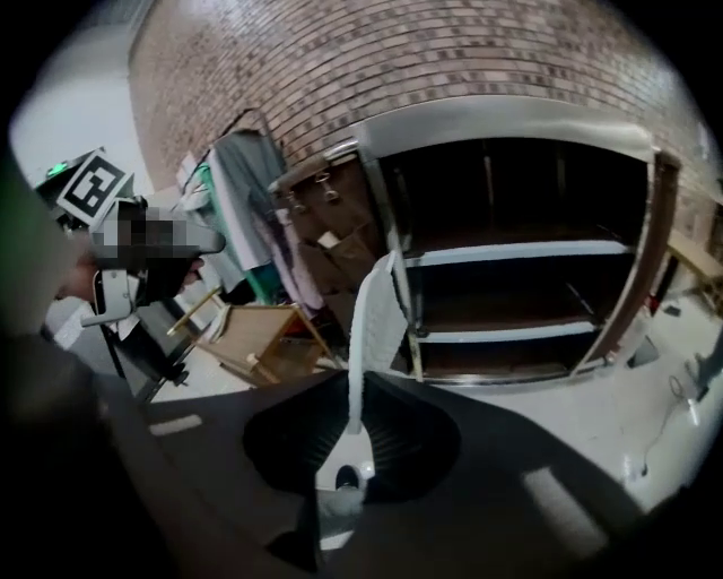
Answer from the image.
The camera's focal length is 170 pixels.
Between the spot at pixel (297, 291) and the spot at pixel (407, 339), the one lying at greater depth is the spot at pixel (297, 291).
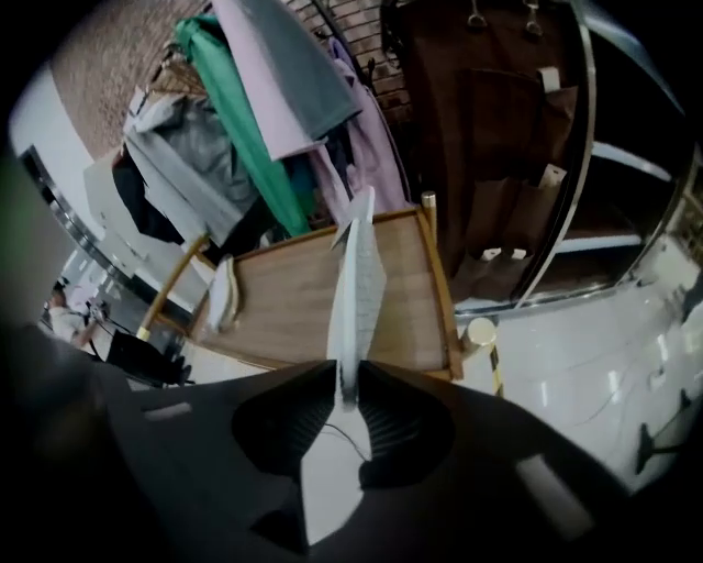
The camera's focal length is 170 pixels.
Between the spot at pixel (404, 222) and the spot at pixel (413, 262), the one lying at greater depth is the spot at pixel (404, 222).
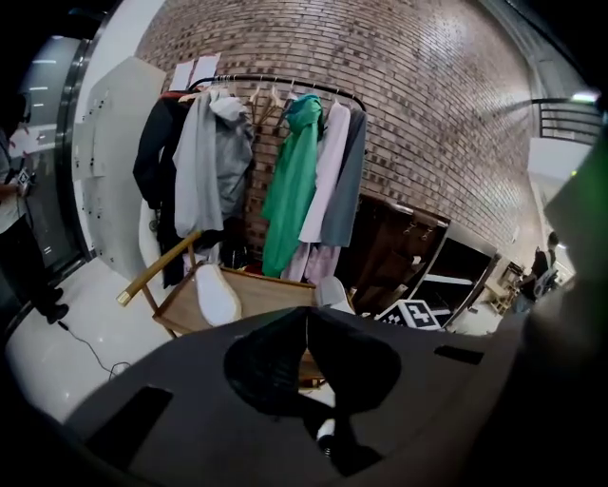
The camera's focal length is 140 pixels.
Between the spot at pixel (331, 189) and the spot at pixel (267, 141), the one lying at greater depth is the spot at pixel (267, 141).
